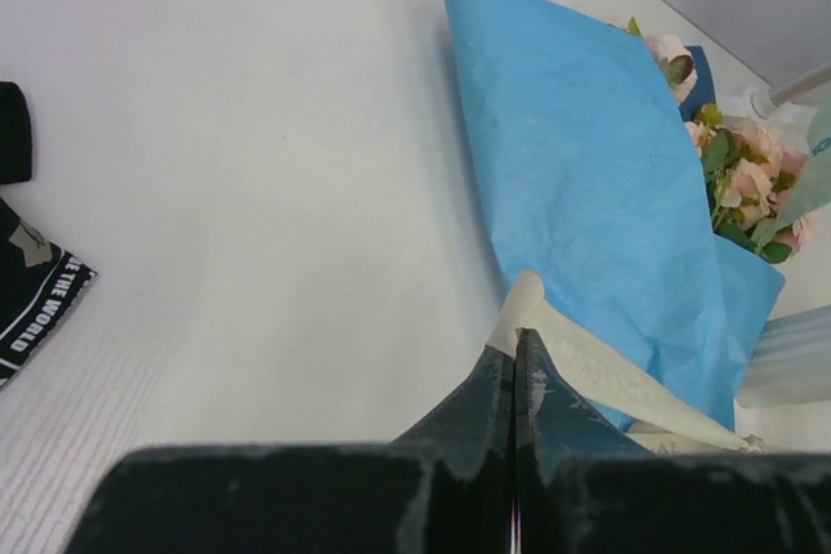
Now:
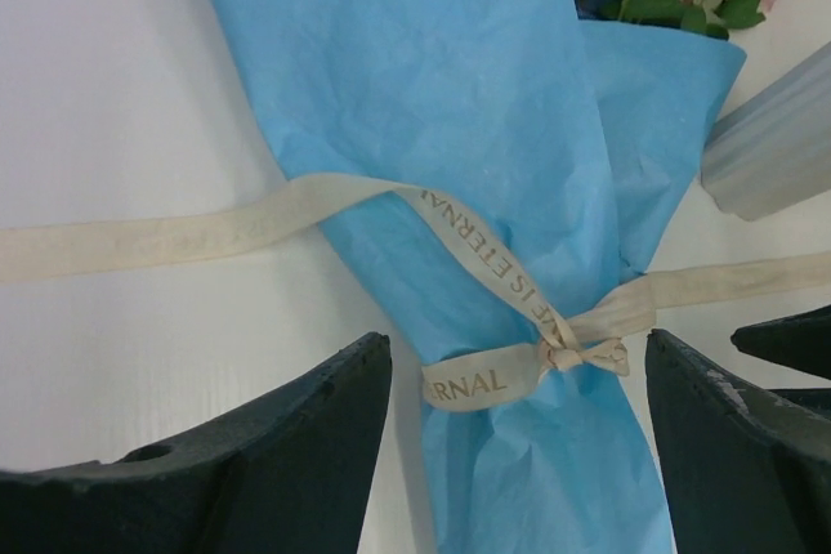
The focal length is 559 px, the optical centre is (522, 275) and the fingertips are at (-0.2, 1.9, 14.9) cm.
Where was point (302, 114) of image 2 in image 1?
[524, 243]
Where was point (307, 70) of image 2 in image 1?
[533, 216]
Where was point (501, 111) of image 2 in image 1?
[656, 265]
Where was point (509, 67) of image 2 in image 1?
[664, 242]
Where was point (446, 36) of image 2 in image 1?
[628, 211]
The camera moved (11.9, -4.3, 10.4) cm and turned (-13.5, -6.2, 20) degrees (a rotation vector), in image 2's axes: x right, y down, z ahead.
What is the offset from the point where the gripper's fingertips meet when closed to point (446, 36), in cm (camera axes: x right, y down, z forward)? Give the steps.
In image 1: (628, 211)
Lens distortion: small
Corrected for the turn = (628, 211) rotated by (13.5, 6.2, -20) degrees = (645, 23)
Disparity in x = 645 - 446 = 199 px
Pixels from centre = 645 - 522 = 123 px
Depth = (focal length * move right - pixels from centre * move ahead) / disparity = (559 * 11.9 - 123 * 10.4) / 199 = (6652.1 - 1279.2) / 199 = 5372.9 / 199 = 27.0 cm
Right of the camera = (x - centre x) * depth / focal length = (446 - 522) * 27.0 / 559 = -3.7 cm
Down from the camera = (y - centre y) * depth / focal length = (36 - 275) * 27.0 / 559 = -11.5 cm
From the fingertips = (right, down, depth) - fingertips = (-3.7, -11.5, 27.0) - (-0.2, 1.9, 14.9) = (-3.5, -13.4, 12.1) cm
Between the fingers? no
